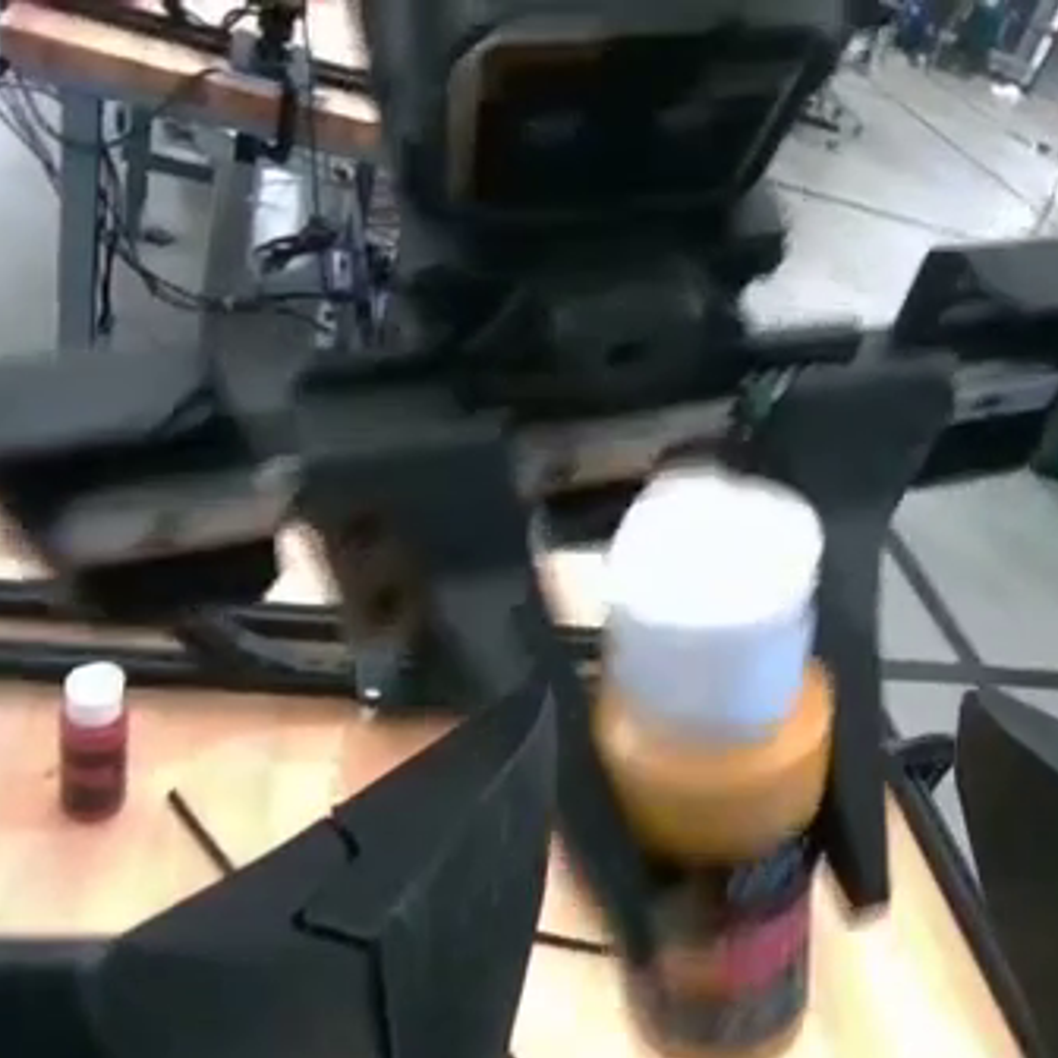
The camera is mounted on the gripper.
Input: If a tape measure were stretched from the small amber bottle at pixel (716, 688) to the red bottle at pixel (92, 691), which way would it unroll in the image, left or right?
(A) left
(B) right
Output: A
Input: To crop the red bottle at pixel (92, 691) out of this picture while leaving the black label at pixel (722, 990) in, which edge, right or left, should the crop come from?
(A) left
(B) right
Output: A
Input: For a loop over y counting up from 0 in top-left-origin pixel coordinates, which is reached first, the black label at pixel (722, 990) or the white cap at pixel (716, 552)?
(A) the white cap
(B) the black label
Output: A
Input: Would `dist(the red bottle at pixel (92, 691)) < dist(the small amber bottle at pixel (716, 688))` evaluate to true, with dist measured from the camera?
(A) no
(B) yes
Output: A
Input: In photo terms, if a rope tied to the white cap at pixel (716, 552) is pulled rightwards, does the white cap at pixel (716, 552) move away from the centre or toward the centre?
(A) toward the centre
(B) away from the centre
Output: B
